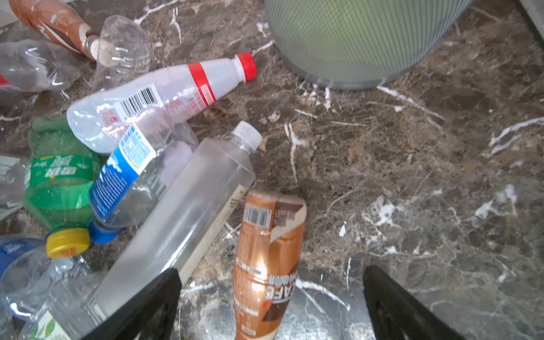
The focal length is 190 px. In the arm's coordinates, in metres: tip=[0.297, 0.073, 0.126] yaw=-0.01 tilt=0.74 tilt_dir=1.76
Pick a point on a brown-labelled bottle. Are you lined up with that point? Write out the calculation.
Brown-labelled bottle: pixel (268, 250)
Where the gripper would land if lowered straight down: (283, 255)
Error right in the image: about -0.012 m
Error up in the image: about 0.005 m
Image right, in the arm's axes = (cos(yaw), sin(yaw)) = (cos(-0.01), sin(-0.01)) = (1.000, -0.010)
Image up, in the arm's axes = (-sin(yaw), cos(yaw)) = (0.010, 1.000)
Move = error right * image right + error up * image up = -0.012 * (1.000, -0.010) + 0.005 * (0.010, 1.000) = (-0.012, 0.005) m
Target = tip + move = (0.297, 0.073) + (-0.012, 0.005) = (0.285, 0.078) m
Length of the move = sqrt((-0.012)^2 + 0.005^2) = 0.013 m
Lined up (within 0.02 m)? 0.013 < 0.02, so yes
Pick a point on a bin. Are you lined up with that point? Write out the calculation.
Bin: pixel (353, 44)
Where the gripper would land if lowered straight down: (283, 255)
Error right in the image: about 0.068 m
Error up in the image: about 0.172 m
Image right, in the arm's axes = (cos(yaw), sin(yaw)) = (cos(-0.01), sin(-0.01)) = (1.000, -0.010)
Image up, in the arm's axes = (-sin(yaw), cos(yaw)) = (0.010, 1.000)
Move = error right * image right + error up * image up = 0.068 * (1.000, -0.010) + 0.172 * (0.010, 1.000) = (0.070, 0.171) m
Target = tip + move = (0.297, 0.073) + (0.070, 0.171) = (0.367, 0.244) m
Length of the move = sqrt(0.070^2 + 0.171^2) = 0.185 m
Lined up (within 0.02 m)? 0.185 >= 0.02, so no
